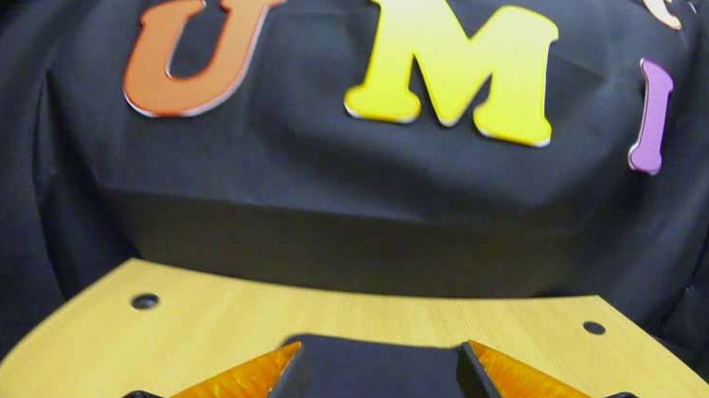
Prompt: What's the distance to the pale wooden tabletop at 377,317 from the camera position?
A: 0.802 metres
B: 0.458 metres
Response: B

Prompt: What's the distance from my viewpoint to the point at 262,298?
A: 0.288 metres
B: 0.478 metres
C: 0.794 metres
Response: B

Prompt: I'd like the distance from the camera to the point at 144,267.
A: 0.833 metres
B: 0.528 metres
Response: B

